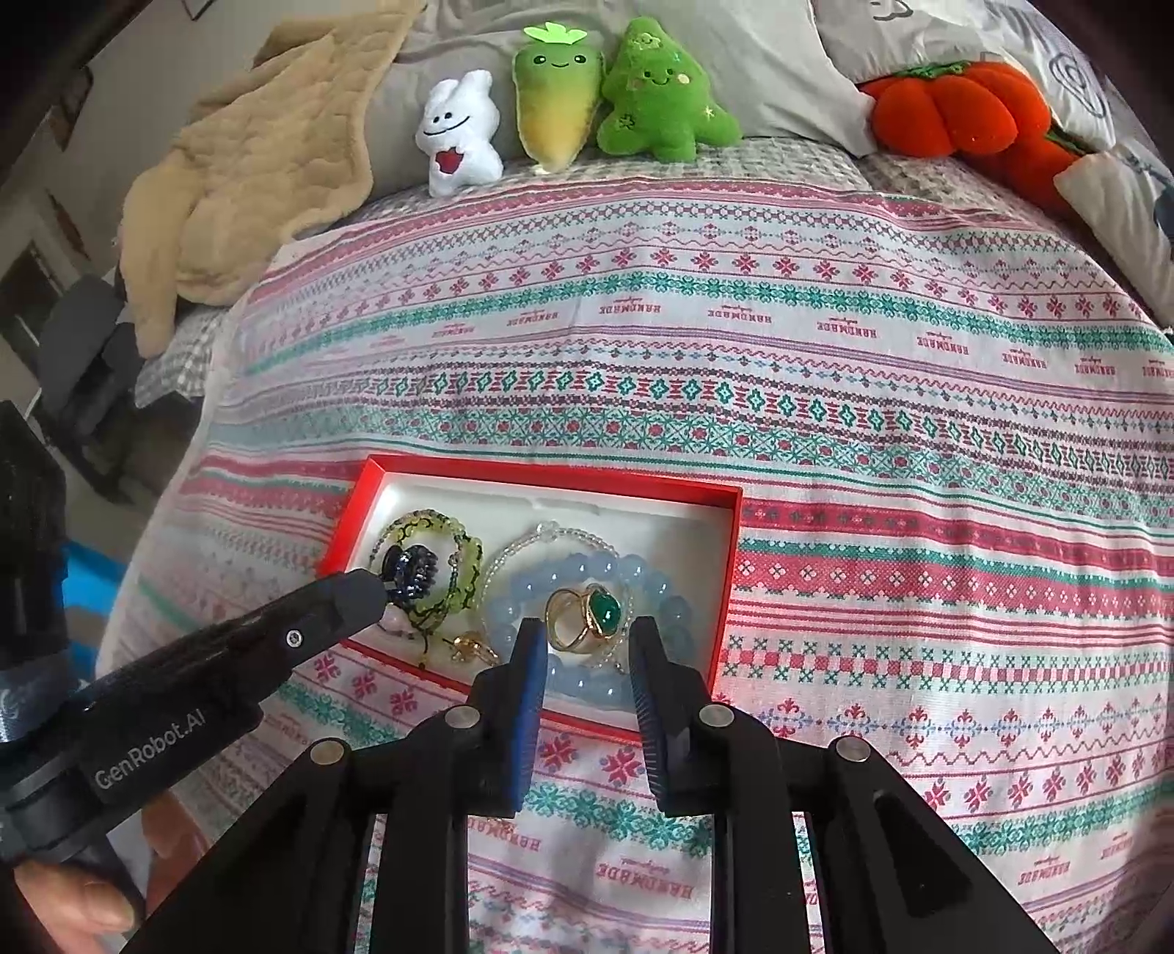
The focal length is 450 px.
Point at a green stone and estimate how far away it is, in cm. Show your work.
Pixel: (605, 607)
Endpoints: (596, 590), (615, 631)
Span in pixels = √((615 − 596)² + (631 − 590)²) = 45 px
Physical span ≈ 1.6 cm
Depth = focal length × physical span / span in pixels = 450 × 1.6 / 45 = 16.0 cm
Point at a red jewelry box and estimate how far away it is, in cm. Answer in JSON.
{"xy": [609, 505], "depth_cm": 17.9}
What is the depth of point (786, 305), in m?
0.25
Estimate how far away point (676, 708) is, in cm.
8.3
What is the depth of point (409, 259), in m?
0.35
